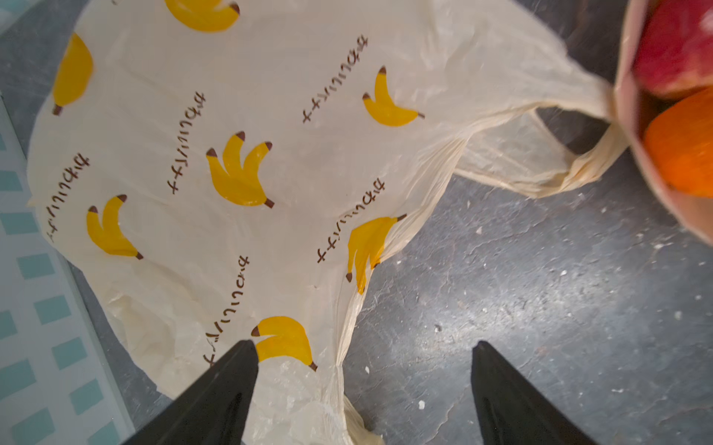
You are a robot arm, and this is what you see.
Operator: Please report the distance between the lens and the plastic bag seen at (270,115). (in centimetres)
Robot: 20.1cm
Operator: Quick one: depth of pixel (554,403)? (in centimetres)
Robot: 22.2cm
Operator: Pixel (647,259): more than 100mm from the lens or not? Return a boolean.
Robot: true
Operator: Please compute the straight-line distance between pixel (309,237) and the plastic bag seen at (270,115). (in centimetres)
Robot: 9.7cm
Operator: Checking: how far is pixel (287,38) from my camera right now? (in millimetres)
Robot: 202mm
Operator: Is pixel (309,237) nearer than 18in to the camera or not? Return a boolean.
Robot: true
